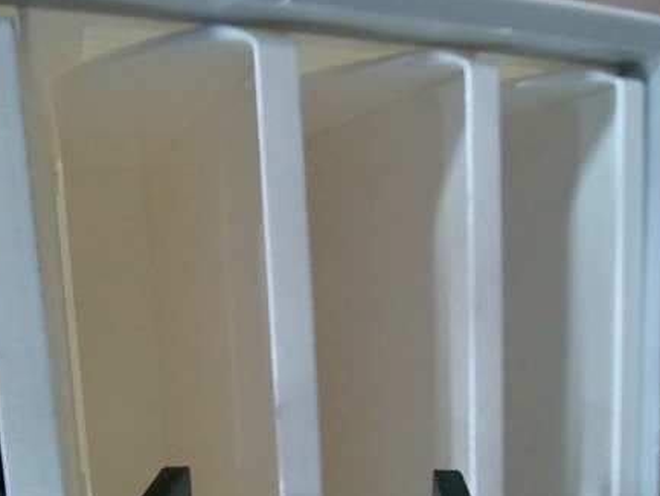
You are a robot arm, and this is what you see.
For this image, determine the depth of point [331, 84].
20.7 cm.
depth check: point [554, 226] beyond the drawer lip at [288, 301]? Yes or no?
Yes.
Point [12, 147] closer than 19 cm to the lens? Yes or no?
Yes.
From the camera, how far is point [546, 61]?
20.0 cm.
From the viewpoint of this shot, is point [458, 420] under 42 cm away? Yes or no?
Yes.
